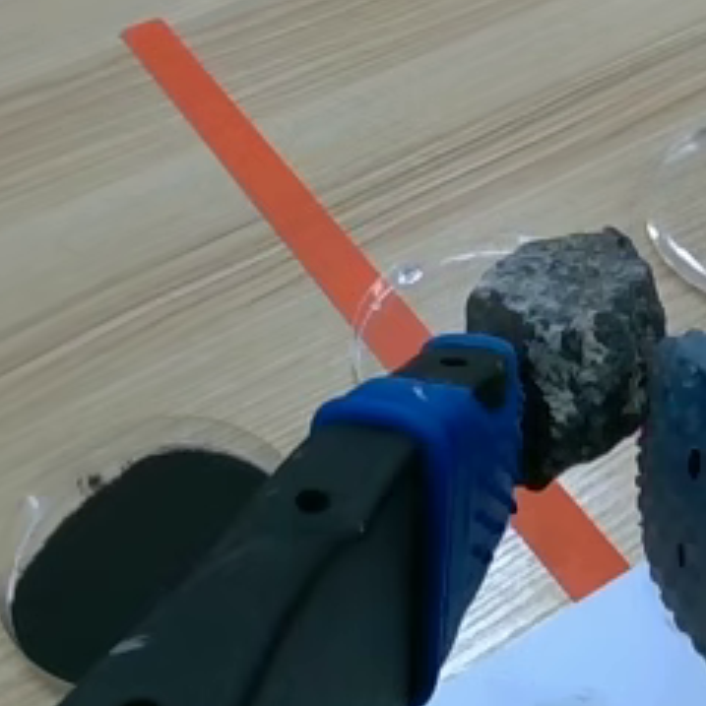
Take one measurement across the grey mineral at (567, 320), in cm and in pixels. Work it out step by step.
True size ~ 3.2 cm
Edges: (539, 240), (612, 449)
Apparent size = sqrt((612 - 539)**2 + (449 - 240)**2) = 221 px
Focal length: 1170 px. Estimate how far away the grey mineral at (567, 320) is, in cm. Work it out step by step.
Distance = focal length * true size / apparent size = 1170 * 3.2 / 221 = 16.9 cm
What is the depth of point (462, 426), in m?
0.125
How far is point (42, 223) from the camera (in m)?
0.418
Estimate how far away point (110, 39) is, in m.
0.487
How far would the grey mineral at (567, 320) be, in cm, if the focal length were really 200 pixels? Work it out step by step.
Distance = focal length * true size / apparent size = 200 * 3.2 / 221 = 2.9 cm
